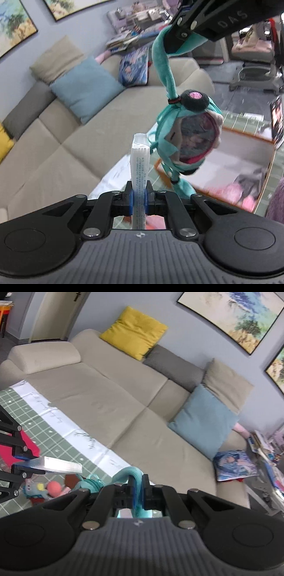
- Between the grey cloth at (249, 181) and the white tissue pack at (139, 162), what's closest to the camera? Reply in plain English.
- The white tissue pack is closer to the camera.
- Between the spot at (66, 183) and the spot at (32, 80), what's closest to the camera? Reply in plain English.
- The spot at (66, 183) is closer to the camera.
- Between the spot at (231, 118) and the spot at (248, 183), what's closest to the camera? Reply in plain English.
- The spot at (248, 183) is closer to the camera.
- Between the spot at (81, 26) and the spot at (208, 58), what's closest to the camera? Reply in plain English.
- The spot at (81, 26) is closer to the camera.
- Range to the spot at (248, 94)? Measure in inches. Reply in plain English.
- Roughly 49.4 inches from the viewpoint.
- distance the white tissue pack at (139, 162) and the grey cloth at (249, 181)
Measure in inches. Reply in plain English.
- Roughly 15.4 inches in a straight line.
